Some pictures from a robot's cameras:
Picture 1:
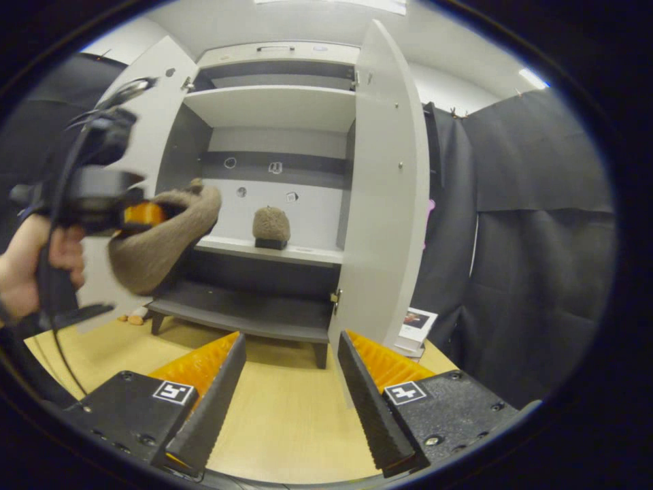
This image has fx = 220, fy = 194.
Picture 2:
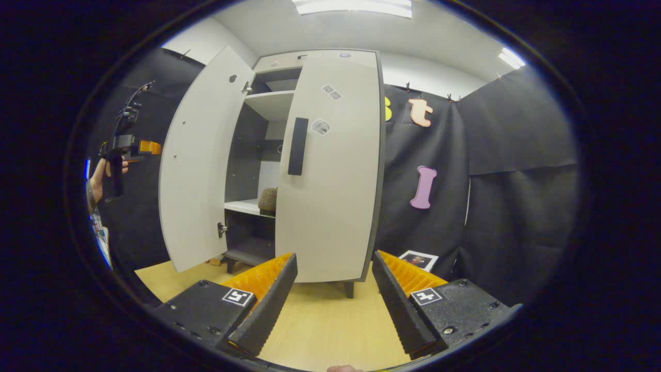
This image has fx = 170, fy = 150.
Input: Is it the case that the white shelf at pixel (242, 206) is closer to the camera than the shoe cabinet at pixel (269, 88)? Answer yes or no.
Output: Yes.
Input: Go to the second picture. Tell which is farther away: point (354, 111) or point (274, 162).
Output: Point (274, 162).
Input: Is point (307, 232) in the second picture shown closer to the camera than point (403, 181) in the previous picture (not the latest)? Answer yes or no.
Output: No.
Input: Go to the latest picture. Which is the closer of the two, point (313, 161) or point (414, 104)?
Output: Point (313, 161).
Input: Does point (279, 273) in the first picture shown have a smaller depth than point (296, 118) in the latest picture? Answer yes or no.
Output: No.
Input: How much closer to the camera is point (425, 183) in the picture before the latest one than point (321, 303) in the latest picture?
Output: 24.1 centimetres.
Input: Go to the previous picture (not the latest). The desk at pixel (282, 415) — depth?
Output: About 28.2 centimetres.
